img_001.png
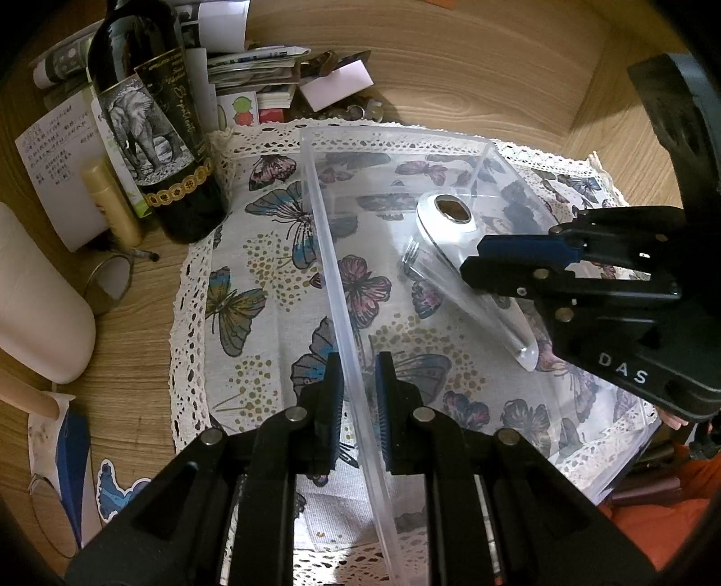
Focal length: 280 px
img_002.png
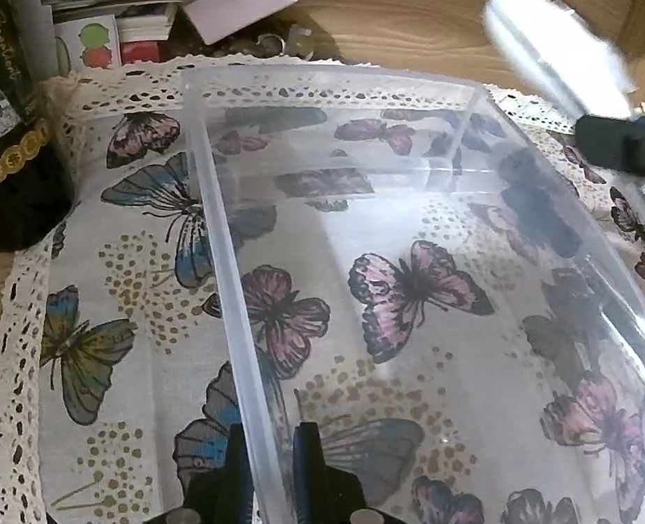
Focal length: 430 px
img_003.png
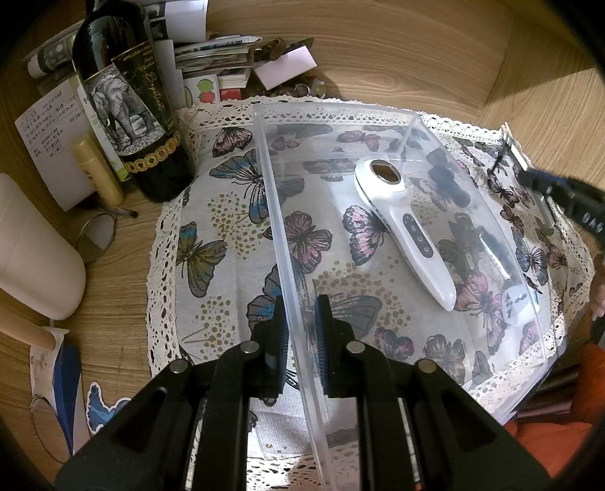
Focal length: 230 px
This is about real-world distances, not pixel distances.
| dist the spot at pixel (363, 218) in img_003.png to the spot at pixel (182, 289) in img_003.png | 0.164 metres |
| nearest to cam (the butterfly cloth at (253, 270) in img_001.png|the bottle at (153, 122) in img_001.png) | the bottle |
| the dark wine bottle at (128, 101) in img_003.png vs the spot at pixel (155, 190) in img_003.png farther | the spot at pixel (155, 190) in img_003.png |
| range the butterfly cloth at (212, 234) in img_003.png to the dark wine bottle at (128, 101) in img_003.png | 0.136 metres |
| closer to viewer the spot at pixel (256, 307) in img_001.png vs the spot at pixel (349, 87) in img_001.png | the spot at pixel (256, 307) in img_001.png |
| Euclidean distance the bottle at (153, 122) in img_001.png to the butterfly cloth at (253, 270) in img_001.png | 0.132 metres |
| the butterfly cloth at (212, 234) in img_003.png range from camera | 0.188 metres |
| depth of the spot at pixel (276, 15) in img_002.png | 0.324 metres |
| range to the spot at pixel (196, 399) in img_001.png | 0.139 metres |
